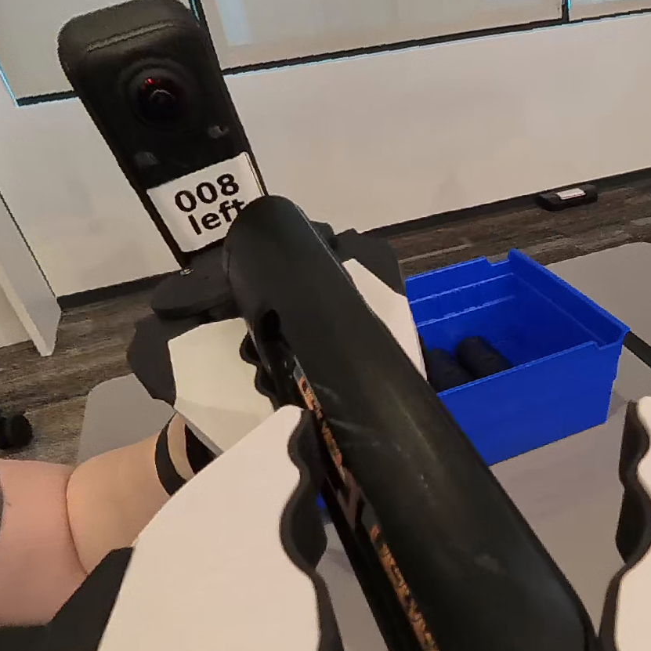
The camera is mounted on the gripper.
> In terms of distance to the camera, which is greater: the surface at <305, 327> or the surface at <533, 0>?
The surface at <533, 0>.
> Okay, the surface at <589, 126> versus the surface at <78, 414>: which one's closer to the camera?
The surface at <78, 414>.
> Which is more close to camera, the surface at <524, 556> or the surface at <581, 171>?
The surface at <524, 556>.
